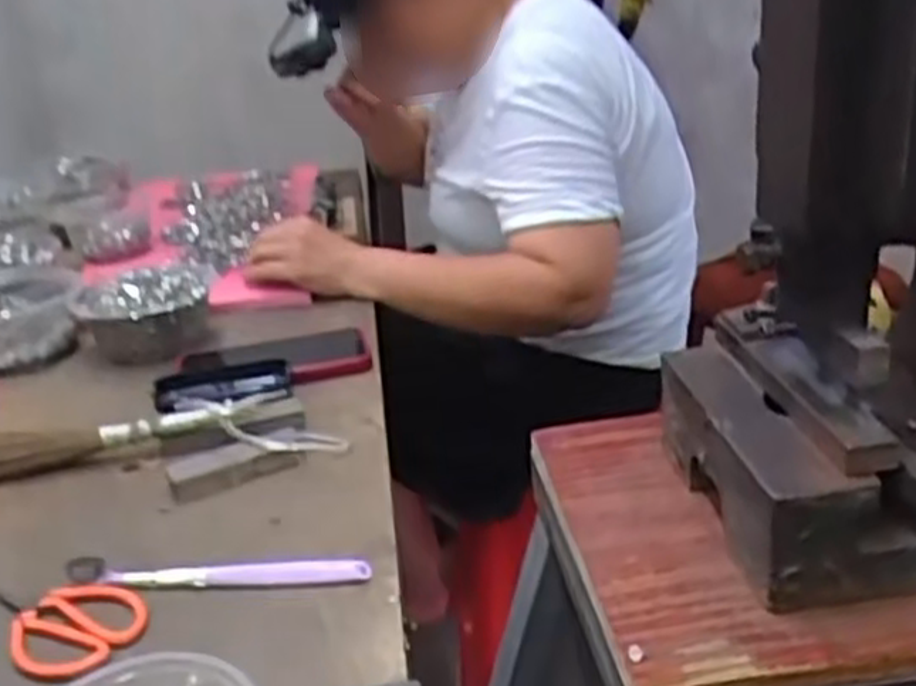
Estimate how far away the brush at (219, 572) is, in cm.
59.1
